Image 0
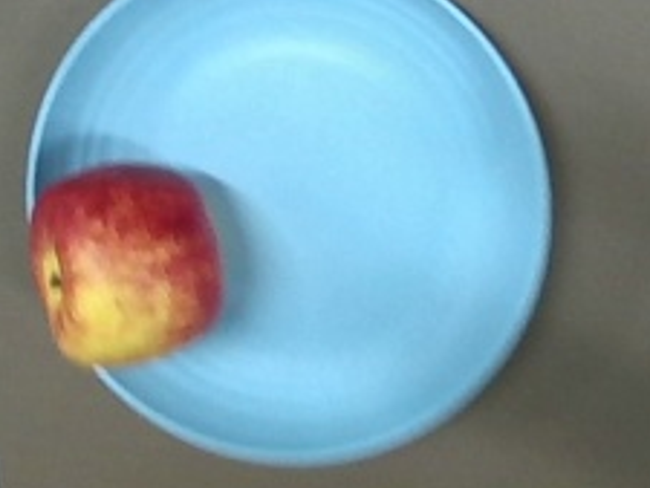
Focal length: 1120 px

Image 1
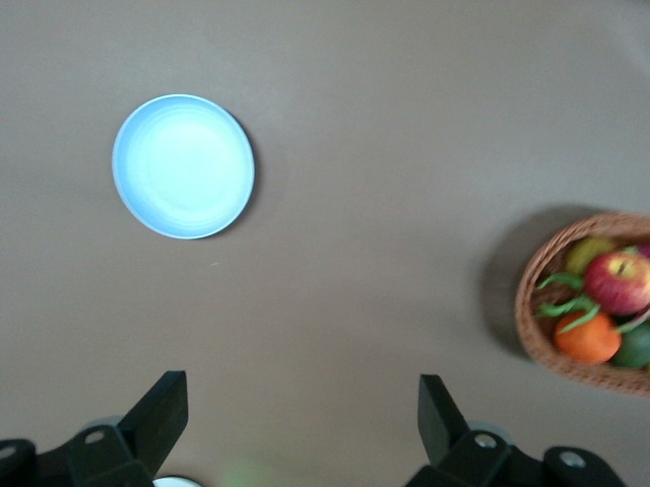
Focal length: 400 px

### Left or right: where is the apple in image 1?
right

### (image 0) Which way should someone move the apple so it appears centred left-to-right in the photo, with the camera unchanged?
right

